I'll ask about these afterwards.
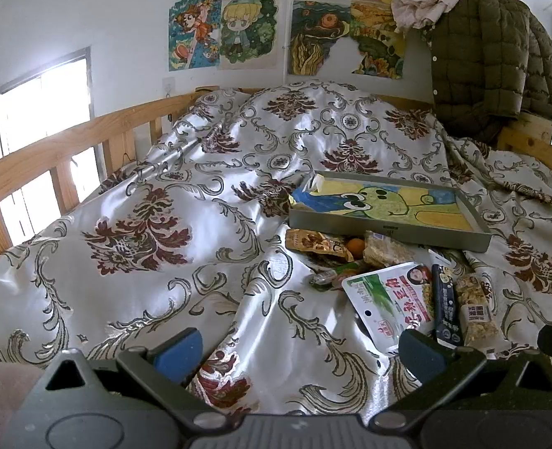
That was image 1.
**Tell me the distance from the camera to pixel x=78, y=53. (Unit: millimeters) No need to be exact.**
Roughly 1226 millimeters

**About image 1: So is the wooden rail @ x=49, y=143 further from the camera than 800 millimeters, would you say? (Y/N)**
N

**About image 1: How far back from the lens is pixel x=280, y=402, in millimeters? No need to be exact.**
Roughly 224 millimeters

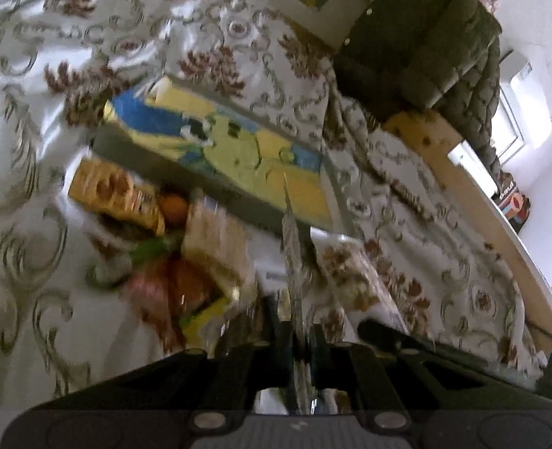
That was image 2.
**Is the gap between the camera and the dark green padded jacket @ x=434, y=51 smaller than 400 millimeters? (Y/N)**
N

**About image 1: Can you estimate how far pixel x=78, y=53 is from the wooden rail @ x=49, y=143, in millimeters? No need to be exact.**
Roughly 1359 millimeters

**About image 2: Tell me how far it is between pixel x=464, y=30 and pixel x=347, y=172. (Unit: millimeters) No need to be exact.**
Roughly 657 millimeters

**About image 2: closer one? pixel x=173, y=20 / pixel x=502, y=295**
Pixel x=502, y=295

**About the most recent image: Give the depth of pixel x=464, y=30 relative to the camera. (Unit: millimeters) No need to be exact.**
Roughly 672 millimeters

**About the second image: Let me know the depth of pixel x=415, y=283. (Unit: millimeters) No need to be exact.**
Roughly 489 millimeters

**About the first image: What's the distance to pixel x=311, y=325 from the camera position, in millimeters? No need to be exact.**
Roughly 304 millimeters

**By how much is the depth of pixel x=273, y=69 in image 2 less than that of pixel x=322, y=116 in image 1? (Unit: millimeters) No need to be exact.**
210 millimeters

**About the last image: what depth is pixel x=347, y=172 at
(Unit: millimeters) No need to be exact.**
Roughly 609 millimeters

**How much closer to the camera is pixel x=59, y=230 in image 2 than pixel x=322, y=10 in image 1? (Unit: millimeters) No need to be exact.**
947 millimeters

